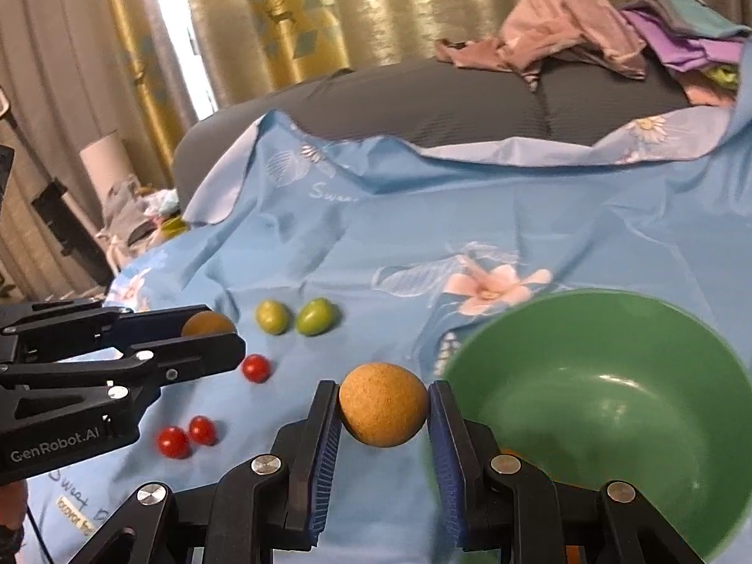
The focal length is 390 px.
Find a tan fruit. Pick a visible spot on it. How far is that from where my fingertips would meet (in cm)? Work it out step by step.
Where the fingertips would meet: at (387, 398), depth ≈ 12.9 cm
Tan fruit: at (382, 405), depth ≈ 10.5 cm
Forward = object depth − fingertip depth = 10.5 − 12.9 = -2.4 cm
Right of the fingertips ≈ -0.2 cm
Down from the fingertips ≈ -0.5 cm
Distance = √(forward² + right² + down²) = √((-2.4)² + (-0.2)² + (-0.5)²) = 2.5 cm
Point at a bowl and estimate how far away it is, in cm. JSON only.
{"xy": [606, 326], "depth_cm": 25.0}
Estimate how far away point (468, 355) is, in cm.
24.3
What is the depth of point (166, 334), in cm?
16.6
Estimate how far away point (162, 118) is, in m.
1.063
